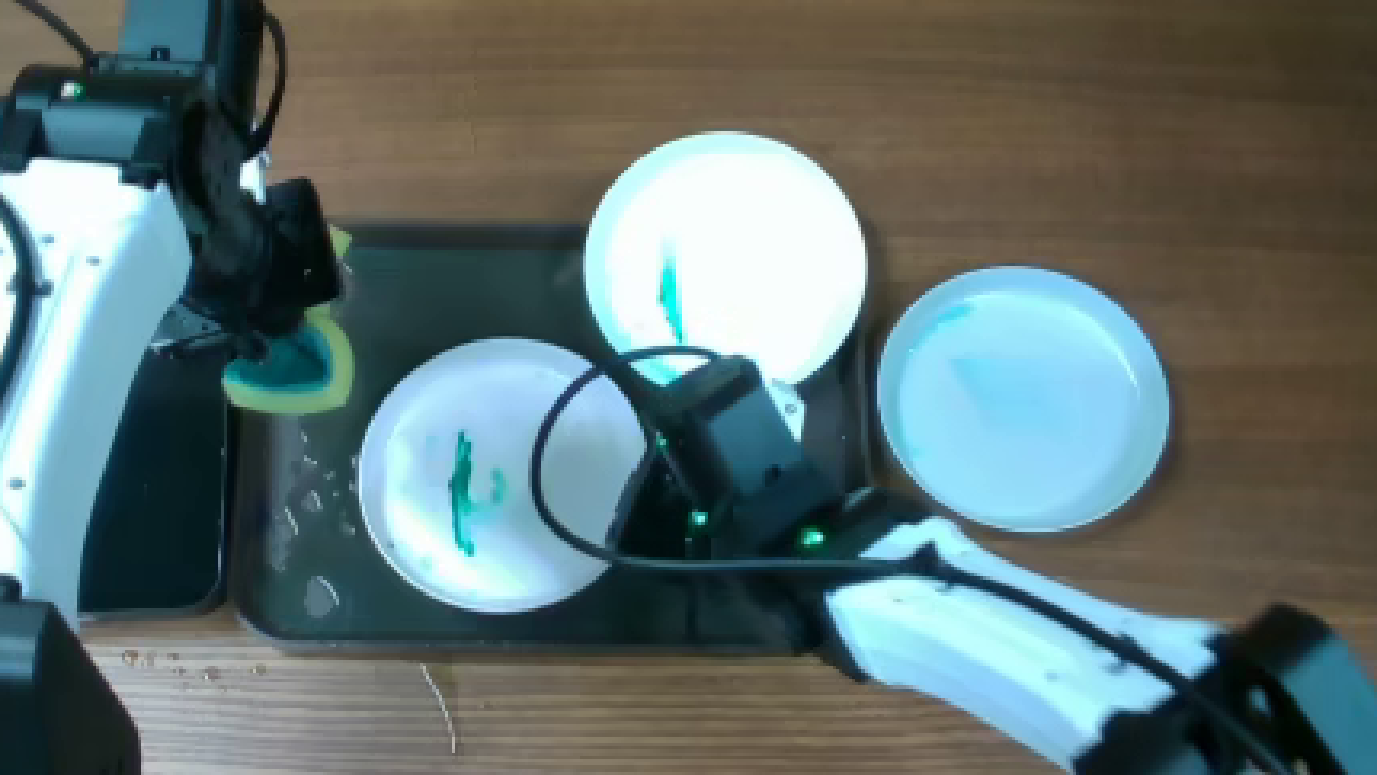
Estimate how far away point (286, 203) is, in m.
0.73
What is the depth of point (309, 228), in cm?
73.0
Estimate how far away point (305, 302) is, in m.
0.73
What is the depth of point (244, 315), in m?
0.73
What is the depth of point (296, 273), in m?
0.73
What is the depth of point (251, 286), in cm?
70.3
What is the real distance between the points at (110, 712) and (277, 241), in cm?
30.3
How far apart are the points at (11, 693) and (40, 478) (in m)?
0.07
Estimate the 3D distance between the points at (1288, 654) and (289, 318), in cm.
49.1
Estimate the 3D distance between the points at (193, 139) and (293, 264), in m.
0.17
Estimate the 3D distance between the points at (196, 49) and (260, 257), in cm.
10.9
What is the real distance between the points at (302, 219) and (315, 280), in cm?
3.2
